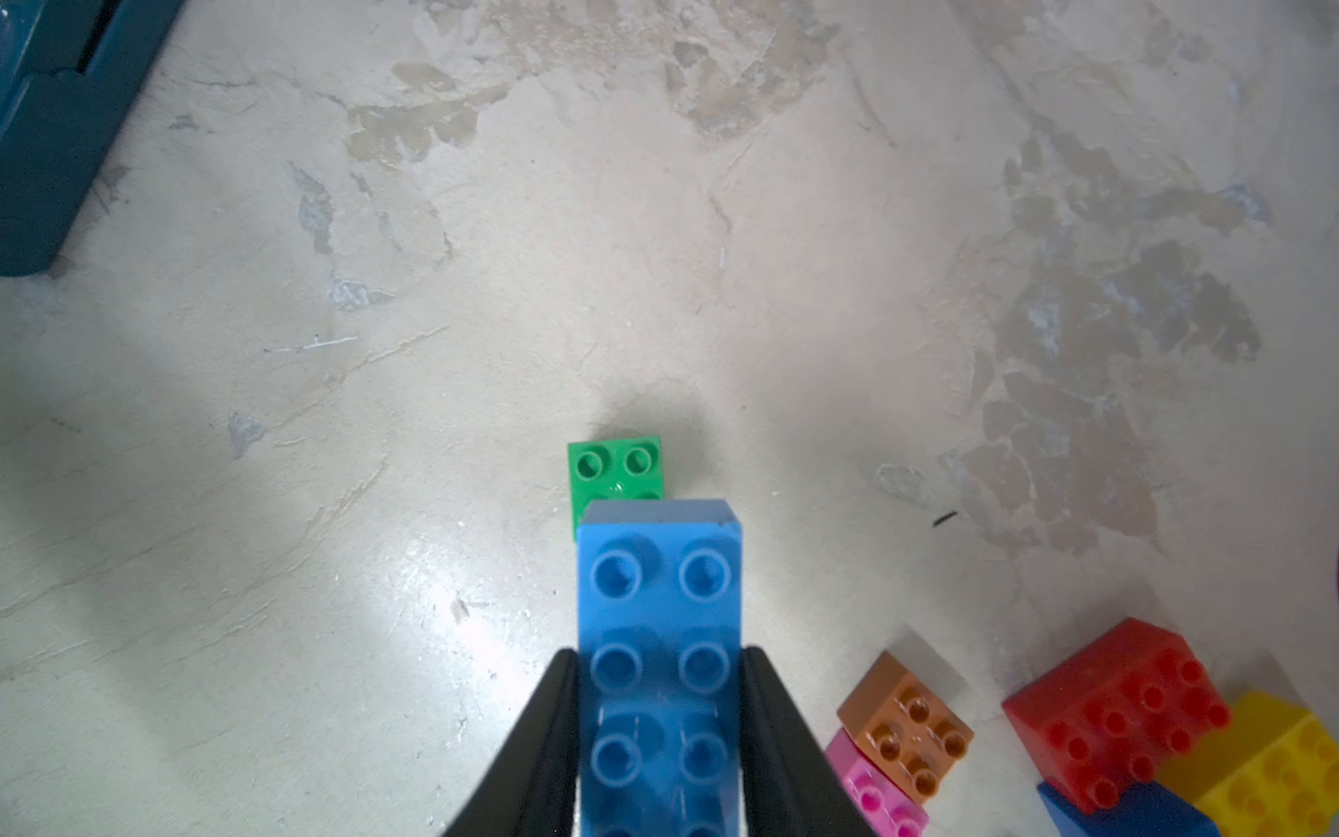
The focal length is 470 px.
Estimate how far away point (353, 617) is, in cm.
19.3
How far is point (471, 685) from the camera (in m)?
0.191
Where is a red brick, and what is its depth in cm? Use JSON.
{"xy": [1115, 711], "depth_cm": 16.9}
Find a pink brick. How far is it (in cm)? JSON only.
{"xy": [870, 794], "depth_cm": 17.0}
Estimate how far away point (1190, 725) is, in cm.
17.1
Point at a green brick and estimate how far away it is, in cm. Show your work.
Position in the image: (616, 463)
Endpoints: (570, 485), (662, 477)
Size in the image = √((662 - 570)² + (485 - 477)²) = 92 px
Physical size ≈ 3.4 cm
Depth = focal length × physical size / size in the image = 470 × 3.4 / 92 = 17.4 cm
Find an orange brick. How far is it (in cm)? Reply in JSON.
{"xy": [906, 724], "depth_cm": 17.1}
